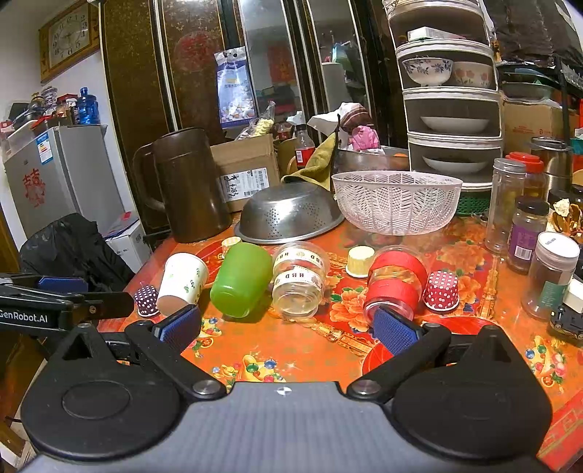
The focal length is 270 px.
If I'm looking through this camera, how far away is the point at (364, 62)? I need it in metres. Estimated at 1.013 metres.
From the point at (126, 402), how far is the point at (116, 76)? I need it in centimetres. About 144.3 centimetres.
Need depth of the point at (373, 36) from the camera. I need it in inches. The point at (373, 36) sits about 37.3 inches away.
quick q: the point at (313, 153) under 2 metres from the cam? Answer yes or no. yes
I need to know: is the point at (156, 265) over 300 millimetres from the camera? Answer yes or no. yes
